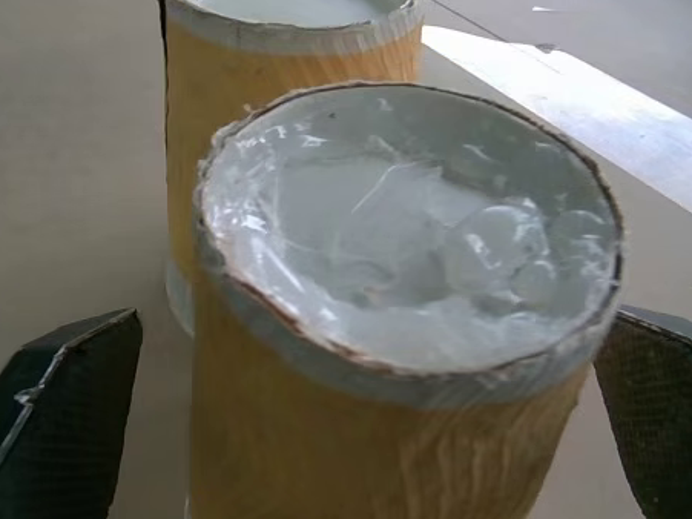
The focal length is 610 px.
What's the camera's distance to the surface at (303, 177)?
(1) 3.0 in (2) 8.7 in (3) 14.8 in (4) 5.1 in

1

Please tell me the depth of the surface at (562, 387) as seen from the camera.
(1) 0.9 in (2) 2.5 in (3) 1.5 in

2

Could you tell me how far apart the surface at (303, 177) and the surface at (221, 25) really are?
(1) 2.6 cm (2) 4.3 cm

2

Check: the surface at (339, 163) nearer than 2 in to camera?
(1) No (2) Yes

1

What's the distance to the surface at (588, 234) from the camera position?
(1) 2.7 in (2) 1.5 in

1

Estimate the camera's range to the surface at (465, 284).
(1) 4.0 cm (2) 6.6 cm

2

